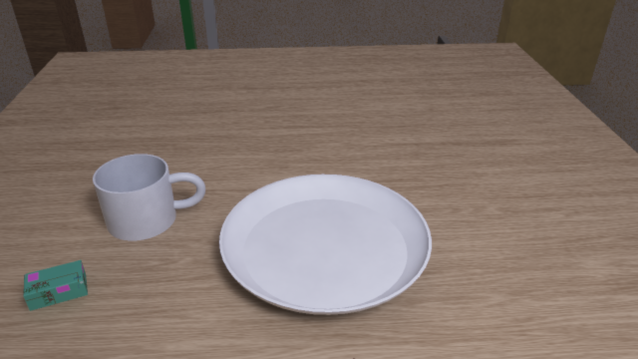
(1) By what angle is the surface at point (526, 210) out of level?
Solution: around 0°
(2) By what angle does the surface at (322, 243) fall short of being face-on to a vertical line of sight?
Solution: around 0°
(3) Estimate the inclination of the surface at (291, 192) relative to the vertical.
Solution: around 49°
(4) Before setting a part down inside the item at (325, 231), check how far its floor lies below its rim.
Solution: around 2.1 cm
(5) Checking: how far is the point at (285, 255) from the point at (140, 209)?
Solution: around 15.9 cm
